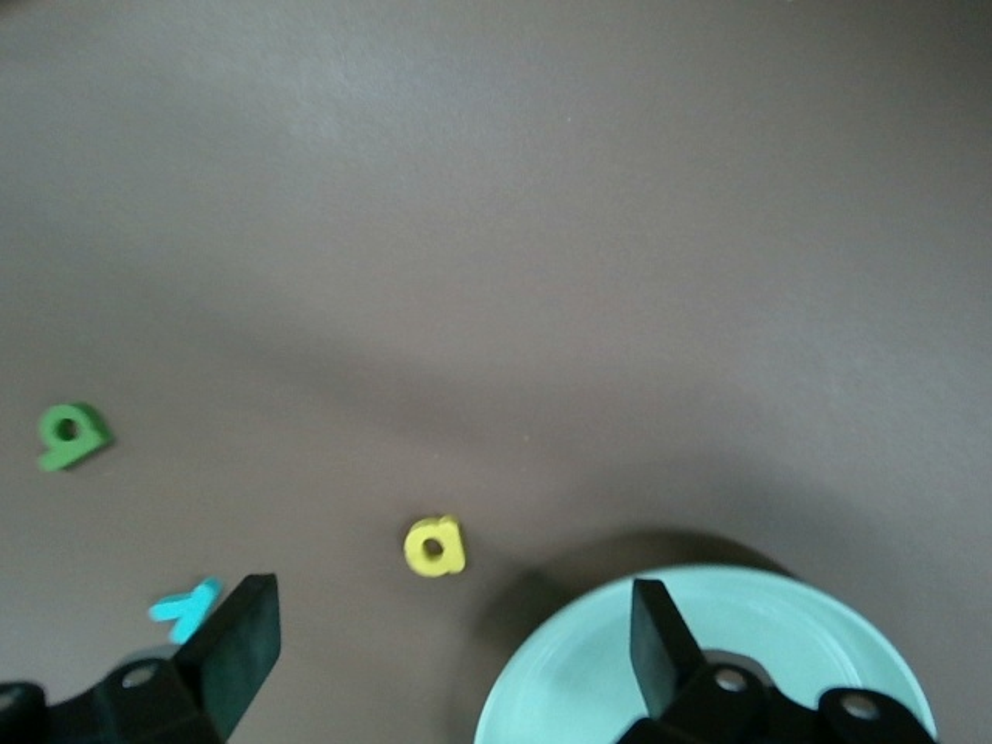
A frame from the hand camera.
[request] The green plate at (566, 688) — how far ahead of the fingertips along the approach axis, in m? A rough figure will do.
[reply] 0.10
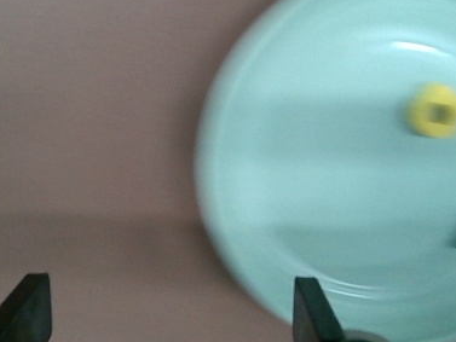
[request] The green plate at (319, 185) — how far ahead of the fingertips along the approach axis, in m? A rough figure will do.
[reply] 0.09
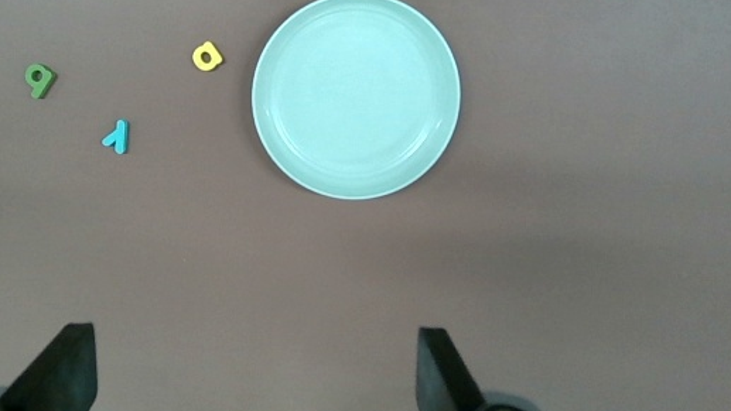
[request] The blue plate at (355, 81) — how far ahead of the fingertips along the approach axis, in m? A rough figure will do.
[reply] 0.39
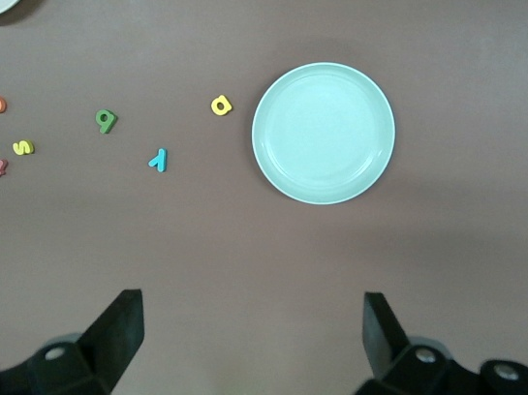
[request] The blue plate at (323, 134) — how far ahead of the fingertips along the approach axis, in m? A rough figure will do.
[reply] 0.39
